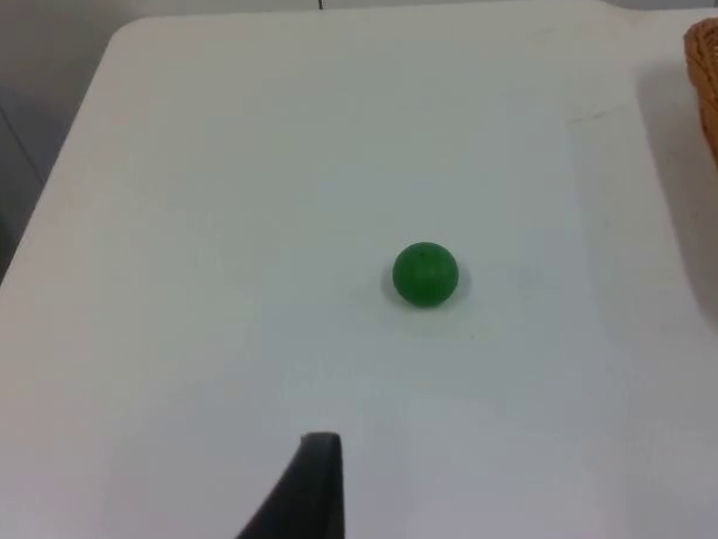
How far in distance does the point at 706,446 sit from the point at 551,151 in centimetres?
26.7

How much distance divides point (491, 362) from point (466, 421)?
0.046m

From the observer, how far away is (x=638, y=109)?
619 millimetres

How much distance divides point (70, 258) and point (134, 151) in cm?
12.4

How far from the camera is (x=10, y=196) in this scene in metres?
0.978

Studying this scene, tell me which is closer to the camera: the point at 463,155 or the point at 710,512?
the point at 710,512

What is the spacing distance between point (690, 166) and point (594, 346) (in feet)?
0.646

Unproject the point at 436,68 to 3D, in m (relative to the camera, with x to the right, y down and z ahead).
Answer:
(0.072, -0.186, 0.676)

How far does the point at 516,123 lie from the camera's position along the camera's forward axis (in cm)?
61.7

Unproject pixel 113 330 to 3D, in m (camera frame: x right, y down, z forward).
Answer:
(-0.167, 0.042, 0.494)

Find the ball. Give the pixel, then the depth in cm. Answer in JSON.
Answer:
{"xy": [426, 275], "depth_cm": 47.0}

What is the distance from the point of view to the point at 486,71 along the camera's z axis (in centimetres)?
66.9

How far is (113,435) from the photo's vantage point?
440 mm

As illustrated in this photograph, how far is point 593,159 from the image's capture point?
22.87 inches

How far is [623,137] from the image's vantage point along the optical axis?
596mm

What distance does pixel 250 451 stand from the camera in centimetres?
42.8

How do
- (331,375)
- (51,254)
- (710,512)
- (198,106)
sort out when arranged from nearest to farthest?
(710,512)
(331,375)
(51,254)
(198,106)

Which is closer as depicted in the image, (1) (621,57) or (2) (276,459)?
(2) (276,459)
